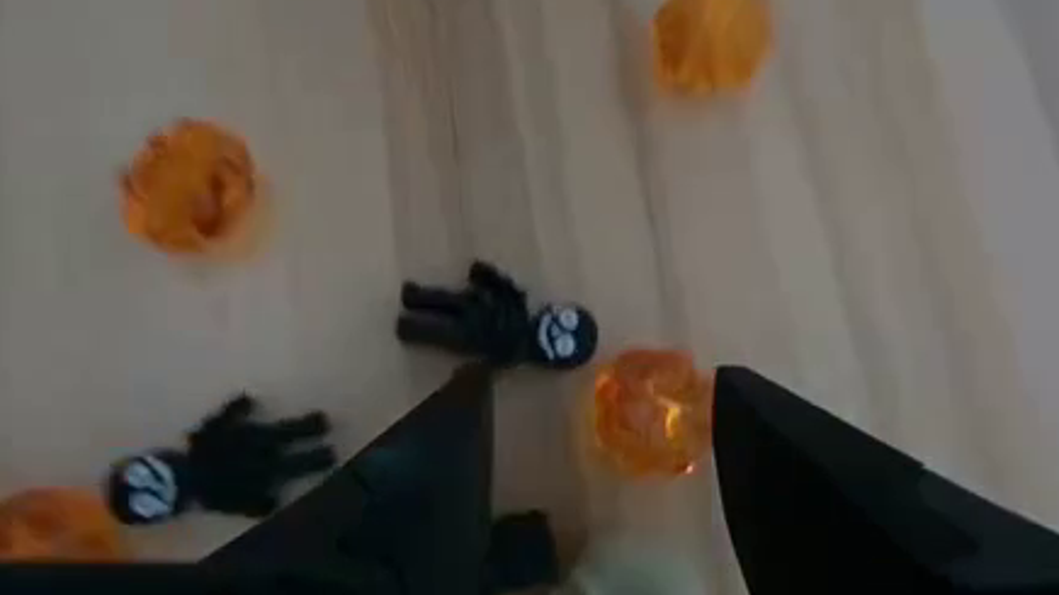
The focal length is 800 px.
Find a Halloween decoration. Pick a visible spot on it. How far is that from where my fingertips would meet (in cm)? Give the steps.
Where the fingertips would meet: at (603, 402), depth ≈ 10.9 cm
Halloween decoration: at (472, 321), depth ≈ 13.8 cm
Forward = object depth - fingertip depth = 13.8 - 10.9 = 2.9 cm
Right of the fingertips ≈ -2.0 cm
Down from the fingertips ≈ -0.9 cm
Distance = sqrt(forward^2 + right^2 + down^2) = sqrt(2.9^2 + (-2.0)^2 + (-0.9)^2) = 3.6 cm
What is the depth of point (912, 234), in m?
0.162
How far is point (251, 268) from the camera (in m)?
0.144
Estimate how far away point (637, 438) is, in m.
0.138
